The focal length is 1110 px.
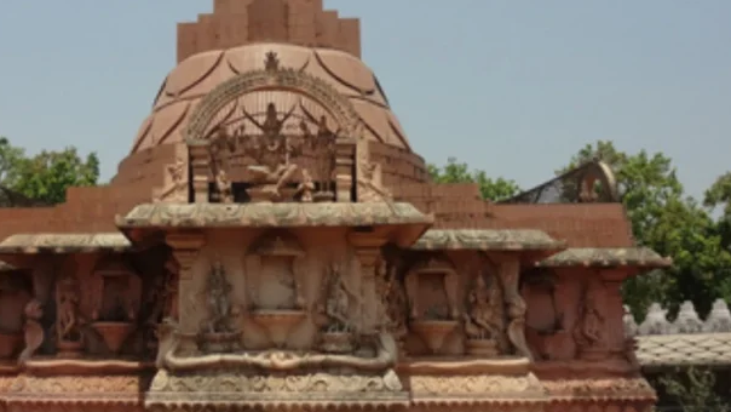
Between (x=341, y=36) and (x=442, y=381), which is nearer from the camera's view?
(x=442, y=381)

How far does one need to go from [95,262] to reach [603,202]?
28.7ft

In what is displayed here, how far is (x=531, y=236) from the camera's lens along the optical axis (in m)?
16.8

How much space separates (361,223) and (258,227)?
4.43 ft

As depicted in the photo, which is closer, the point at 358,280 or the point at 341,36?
the point at 358,280

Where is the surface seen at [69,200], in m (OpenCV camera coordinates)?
(-4.88, -0.09, 18.04)

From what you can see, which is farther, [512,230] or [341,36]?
[341,36]

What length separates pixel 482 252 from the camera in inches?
668

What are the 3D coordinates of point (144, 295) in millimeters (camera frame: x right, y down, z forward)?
(-3401, 1375, 16965)

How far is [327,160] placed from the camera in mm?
15255

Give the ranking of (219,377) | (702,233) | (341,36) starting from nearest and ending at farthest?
(219,377)
(341,36)
(702,233)

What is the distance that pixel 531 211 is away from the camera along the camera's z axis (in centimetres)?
1918

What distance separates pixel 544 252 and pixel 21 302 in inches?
338

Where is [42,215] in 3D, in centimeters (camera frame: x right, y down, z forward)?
(-539, 16, 1824)

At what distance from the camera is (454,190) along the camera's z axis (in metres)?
18.2

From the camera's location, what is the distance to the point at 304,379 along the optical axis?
564 inches

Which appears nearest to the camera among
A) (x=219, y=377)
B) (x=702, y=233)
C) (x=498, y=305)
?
(x=219, y=377)

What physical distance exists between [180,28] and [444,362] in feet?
35.6

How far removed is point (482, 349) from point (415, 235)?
2.30m

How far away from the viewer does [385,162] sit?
20351mm

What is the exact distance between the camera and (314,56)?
2266 centimetres

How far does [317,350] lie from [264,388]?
891 mm

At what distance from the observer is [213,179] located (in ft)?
49.2
